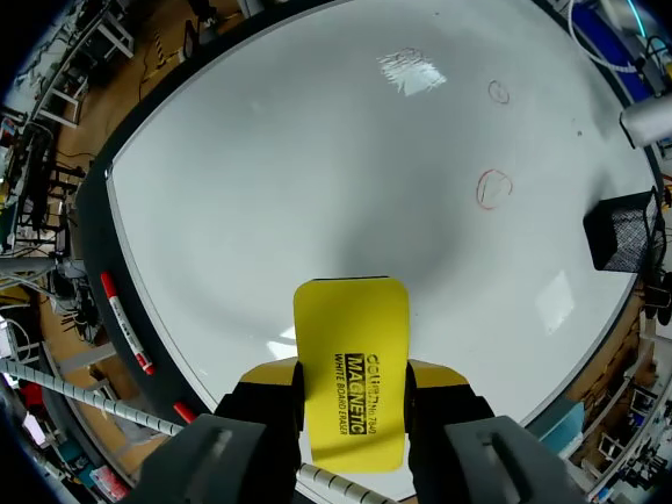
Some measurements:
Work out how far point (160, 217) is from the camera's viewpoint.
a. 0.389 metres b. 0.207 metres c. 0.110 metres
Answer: b. 0.207 metres
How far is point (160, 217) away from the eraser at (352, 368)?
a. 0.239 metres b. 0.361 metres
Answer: a. 0.239 metres
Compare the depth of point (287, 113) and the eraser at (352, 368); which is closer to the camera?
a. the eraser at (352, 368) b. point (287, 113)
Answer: a. the eraser at (352, 368)
